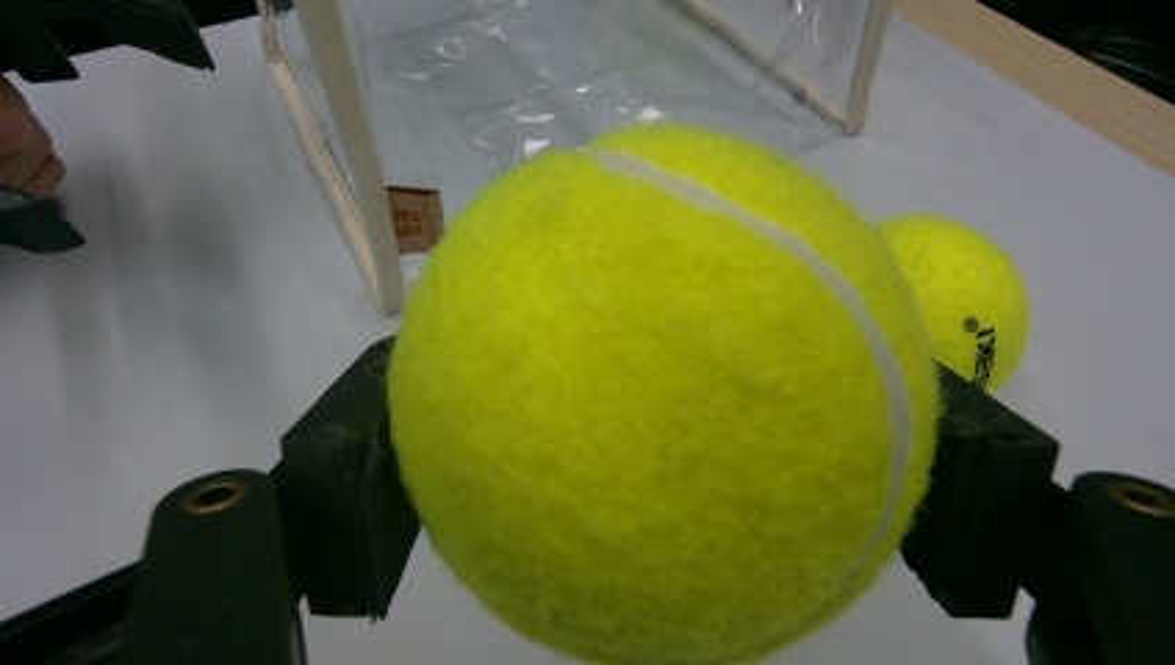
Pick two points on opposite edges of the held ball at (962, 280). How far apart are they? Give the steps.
Actual span ≈ 5.2 cm
Opposite edges: (936, 217), (1004, 380)
Span in the image = √((1004 - 936)² + (380 - 217)²) = 177 px
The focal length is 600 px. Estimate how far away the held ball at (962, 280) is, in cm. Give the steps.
Depth = focal length × actual span / span in the image = 600 × 5.2 / 177 = 17.6 cm
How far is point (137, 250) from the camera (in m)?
0.263
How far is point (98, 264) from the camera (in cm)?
25.8
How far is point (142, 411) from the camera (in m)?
0.217
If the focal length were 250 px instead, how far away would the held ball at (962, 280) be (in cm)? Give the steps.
Depth = focal length × actual span / span in the image = 250 × 5.2 / 177 = 7.3 cm
